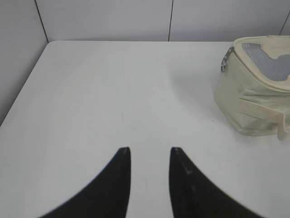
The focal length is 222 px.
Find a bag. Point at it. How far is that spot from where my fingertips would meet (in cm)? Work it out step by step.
Where the fingertips would meet: pixel (150, 167), depth: about 12.0 cm
Bag: pixel (246, 98), depth: about 40.6 cm
Ahead = object depth - fingertip depth = 40.6 - 12.0 = 28.6 cm
Right of the fingertips: about 18.1 cm
Down from the fingertips: about -4.1 cm
Straight-line distance = sqrt(ahead^2 + right^2 + down^2) = sqrt(28.6^2 + 18.1^2 + (-4.1)^2) = 34.1 cm
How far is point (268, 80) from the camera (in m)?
0.363
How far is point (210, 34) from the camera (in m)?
0.747
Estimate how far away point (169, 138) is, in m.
0.443
